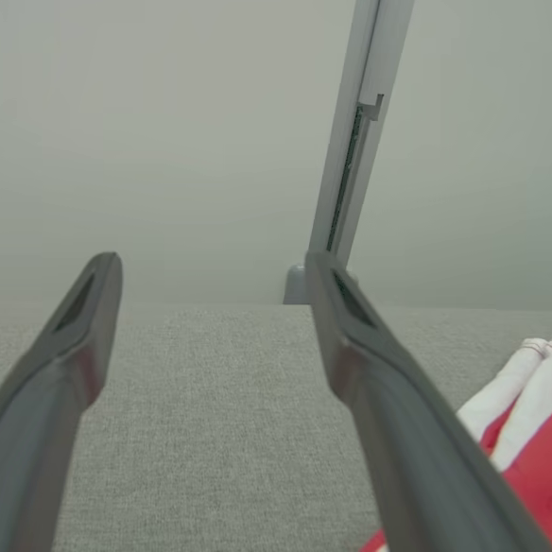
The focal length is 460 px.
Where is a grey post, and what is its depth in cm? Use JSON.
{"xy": [348, 172], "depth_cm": 66.3}
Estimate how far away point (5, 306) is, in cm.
37.0
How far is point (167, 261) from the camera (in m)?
0.696
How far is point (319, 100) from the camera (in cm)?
61.0
